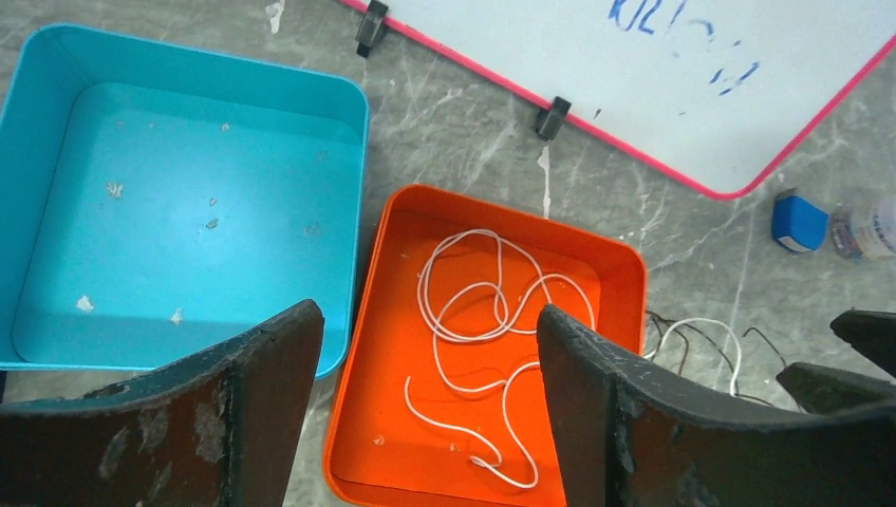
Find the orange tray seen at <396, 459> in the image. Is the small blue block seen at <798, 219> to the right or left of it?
right

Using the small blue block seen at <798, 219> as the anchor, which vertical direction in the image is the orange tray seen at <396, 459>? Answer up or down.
down

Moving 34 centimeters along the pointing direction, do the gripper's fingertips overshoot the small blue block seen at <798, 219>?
yep

